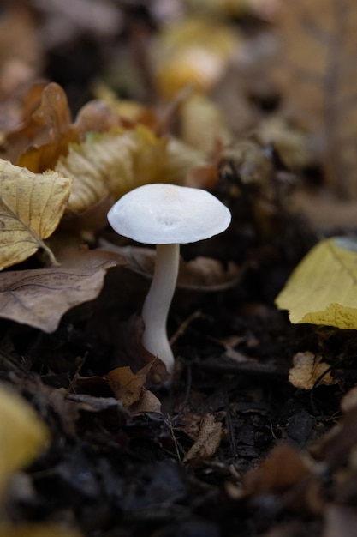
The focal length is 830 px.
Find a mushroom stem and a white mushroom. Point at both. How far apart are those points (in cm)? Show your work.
Mushroom stem: pixel (160, 303), depth: about 27.9 cm
White mushroom: pixel (168, 233), depth: about 24.3 cm
Gap in the image plane: about 2.2 cm
Depth gap = 27.9 - 24.3 = 3.6 cm
Total distance = sqrt(gap in the image plane^2 + depth gap^2) = sqrt(2.2^2 + 3.6^2) = 4.2 cm
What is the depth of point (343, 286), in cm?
28.5
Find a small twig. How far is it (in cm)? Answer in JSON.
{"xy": [245, 369], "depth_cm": 28.1}
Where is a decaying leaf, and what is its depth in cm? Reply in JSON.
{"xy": [123, 165], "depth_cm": 30.5}
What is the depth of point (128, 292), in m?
0.29
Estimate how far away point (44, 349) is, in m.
0.26
